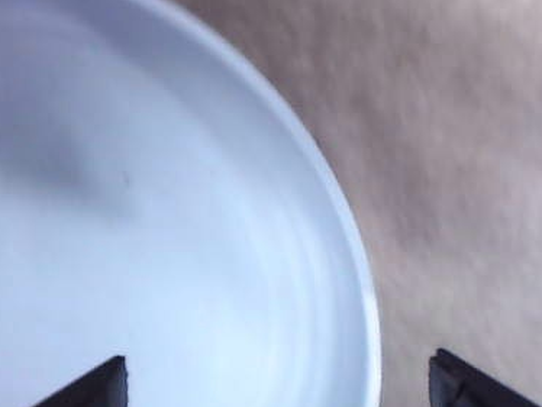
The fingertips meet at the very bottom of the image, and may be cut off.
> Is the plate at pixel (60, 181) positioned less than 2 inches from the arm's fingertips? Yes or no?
no
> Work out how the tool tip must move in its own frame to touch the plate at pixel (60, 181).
left 2.5 inches, up 0.8 inches, forward 3.0 inches
